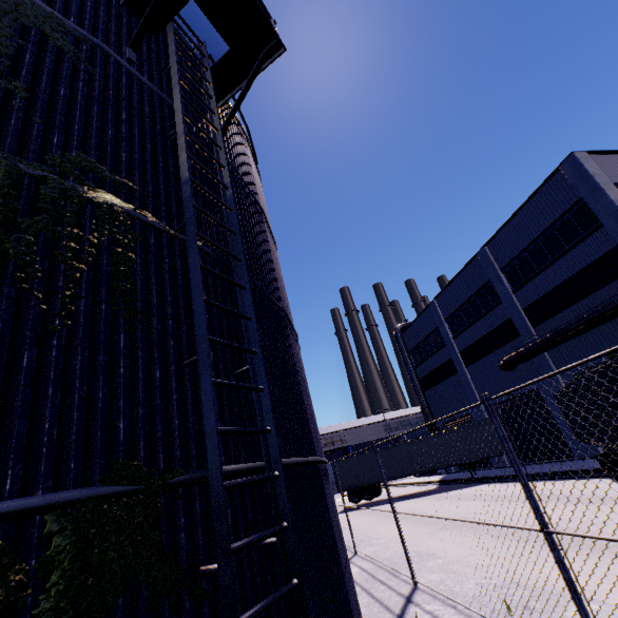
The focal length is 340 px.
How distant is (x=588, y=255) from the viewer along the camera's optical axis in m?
18.6

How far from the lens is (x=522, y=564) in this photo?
24.6ft

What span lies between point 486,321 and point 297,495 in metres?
25.9

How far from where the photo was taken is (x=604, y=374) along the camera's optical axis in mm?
8599

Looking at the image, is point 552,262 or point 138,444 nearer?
point 138,444

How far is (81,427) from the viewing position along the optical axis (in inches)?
107

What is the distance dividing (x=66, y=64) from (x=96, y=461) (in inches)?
198

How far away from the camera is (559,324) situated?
2068 cm

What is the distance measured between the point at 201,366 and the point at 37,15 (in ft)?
16.8

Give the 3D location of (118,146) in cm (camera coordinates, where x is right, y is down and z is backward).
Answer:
(-254, -216, -455)

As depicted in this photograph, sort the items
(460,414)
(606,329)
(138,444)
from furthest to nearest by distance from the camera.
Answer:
(460,414) → (606,329) → (138,444)

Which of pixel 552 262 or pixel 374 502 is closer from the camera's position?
pixel 552 262

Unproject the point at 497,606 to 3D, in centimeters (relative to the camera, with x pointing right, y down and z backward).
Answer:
(325, 516, -572)

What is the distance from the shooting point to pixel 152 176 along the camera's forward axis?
4833 mm

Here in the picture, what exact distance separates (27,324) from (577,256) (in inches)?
952

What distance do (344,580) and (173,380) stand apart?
447 centimetres

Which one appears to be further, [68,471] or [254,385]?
[254,385]

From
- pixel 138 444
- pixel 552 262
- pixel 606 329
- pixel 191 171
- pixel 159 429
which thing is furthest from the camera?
pixel 552 262

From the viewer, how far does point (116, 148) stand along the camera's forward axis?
4498mm

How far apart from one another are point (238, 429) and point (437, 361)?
32.9 meters

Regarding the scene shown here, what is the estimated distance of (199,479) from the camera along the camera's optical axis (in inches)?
131

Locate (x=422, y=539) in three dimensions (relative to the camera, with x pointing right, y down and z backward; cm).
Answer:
(403, 821, -1182)

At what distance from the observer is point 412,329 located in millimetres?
37024
